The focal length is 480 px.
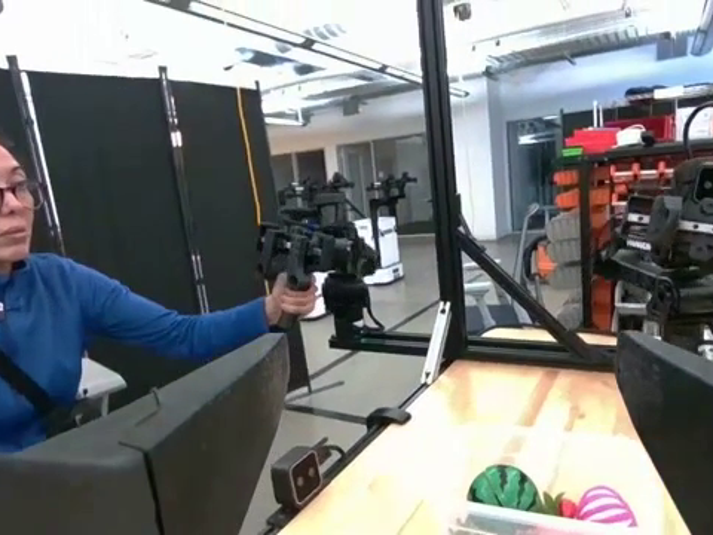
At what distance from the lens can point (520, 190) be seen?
4.827m

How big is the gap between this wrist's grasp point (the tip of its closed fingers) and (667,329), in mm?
698

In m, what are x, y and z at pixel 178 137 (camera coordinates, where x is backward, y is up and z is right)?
(-2.373, 0.616, -0.832)

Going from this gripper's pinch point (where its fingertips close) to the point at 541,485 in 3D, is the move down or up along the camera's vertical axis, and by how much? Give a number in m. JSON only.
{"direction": "down", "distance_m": 0.192}

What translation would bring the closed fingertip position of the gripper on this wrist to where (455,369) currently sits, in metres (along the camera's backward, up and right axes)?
(-0.703, -0.155, 0.149)

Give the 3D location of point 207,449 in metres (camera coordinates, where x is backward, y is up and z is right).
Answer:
(-0.074, -0.027, -0.022)

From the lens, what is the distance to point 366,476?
548 mm

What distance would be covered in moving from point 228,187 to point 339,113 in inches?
107.68

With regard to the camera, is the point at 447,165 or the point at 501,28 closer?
the point at 447,165

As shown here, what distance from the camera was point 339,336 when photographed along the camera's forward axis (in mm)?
990

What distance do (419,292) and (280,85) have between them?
2425mm

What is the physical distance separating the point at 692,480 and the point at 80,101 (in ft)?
8.015

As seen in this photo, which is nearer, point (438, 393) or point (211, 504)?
point (211, 504)

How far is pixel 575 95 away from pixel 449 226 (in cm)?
454.8

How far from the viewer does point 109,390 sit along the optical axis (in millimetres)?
1052

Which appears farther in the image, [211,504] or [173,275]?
[173,275]

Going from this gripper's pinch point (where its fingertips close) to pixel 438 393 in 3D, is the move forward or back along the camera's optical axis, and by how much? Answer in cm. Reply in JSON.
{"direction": "forward", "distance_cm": 62.6}

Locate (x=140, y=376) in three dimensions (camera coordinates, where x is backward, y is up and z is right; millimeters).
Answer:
(-2328, -506, -991)

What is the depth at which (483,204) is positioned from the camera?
4.946 m

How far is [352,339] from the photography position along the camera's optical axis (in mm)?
982

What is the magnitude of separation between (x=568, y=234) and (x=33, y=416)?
8.273 feet

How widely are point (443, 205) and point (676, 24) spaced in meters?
4.530

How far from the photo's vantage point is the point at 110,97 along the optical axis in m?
2.170

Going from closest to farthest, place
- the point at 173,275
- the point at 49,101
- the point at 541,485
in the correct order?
1. the point at 541,485
2. the point at 49,101
3. the point at 173,275

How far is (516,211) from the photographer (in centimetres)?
486.1

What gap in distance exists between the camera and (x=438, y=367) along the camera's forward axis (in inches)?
32.42

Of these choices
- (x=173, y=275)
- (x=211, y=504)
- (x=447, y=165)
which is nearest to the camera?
(x=211, y=504)
